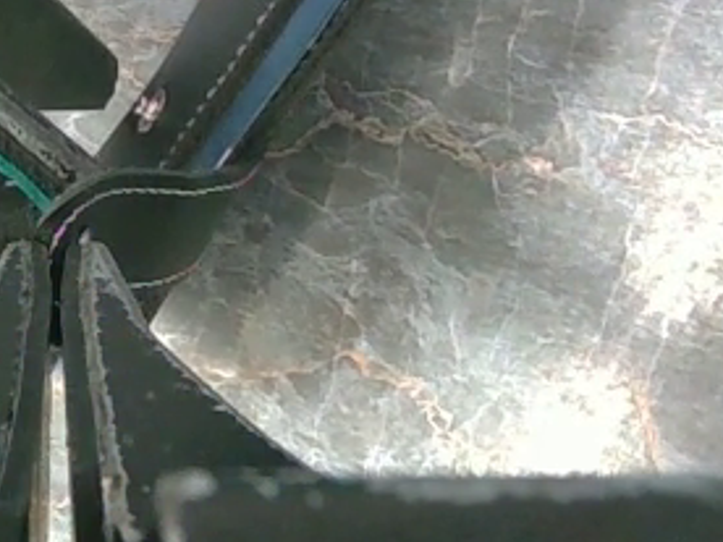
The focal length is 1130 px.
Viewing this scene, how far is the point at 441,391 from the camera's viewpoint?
0.22 m

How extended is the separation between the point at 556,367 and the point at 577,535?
0.18 metres

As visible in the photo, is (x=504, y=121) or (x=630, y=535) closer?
(x=630, y=535)

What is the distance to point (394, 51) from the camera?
23.3 centimetres

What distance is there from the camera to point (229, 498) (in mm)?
34

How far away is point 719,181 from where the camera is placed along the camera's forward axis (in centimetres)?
20.0

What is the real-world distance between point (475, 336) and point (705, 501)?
18.3cm

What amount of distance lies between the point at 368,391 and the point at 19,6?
10.4cm

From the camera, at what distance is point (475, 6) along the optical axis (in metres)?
0.22

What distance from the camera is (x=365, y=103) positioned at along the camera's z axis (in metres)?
0.24

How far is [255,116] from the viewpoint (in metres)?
0.22

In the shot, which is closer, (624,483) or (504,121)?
(624,483)

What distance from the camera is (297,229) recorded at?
0.24 m

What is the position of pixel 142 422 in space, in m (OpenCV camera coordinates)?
(-0.017, 0.012, 0.087)

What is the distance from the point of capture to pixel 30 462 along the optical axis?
3.09 inches

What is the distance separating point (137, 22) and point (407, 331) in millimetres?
105

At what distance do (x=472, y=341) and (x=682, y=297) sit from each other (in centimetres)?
3.7

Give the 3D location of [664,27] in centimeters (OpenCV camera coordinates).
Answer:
(4.9, -4.2, 20.5)

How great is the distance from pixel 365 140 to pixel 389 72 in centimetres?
1.4

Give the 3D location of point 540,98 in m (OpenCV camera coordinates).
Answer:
(0.031, -0.032, 0.216)
